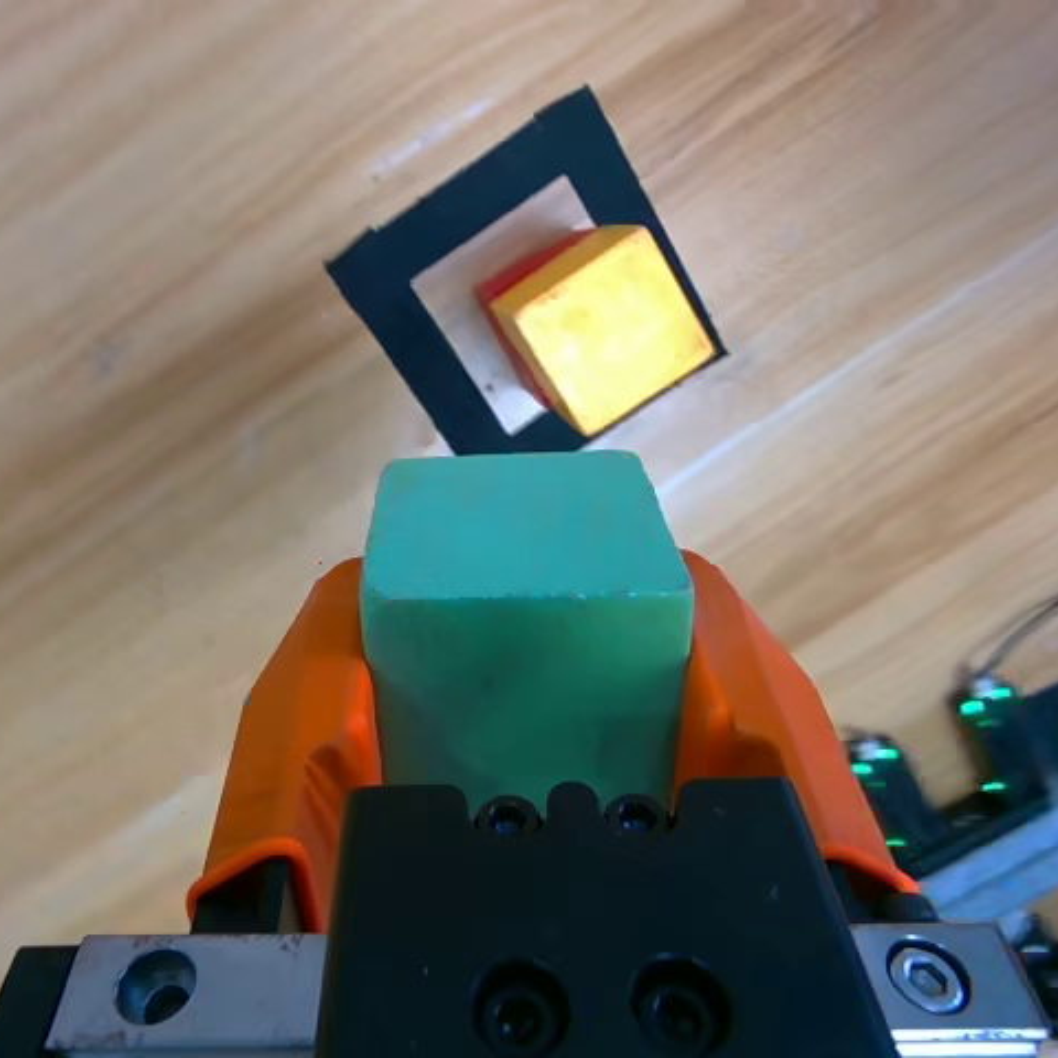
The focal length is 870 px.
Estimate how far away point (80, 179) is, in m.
0.269
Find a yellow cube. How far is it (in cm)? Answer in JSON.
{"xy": [602, 325], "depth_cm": 22.0}
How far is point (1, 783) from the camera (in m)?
0.328
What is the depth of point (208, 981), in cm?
7.4
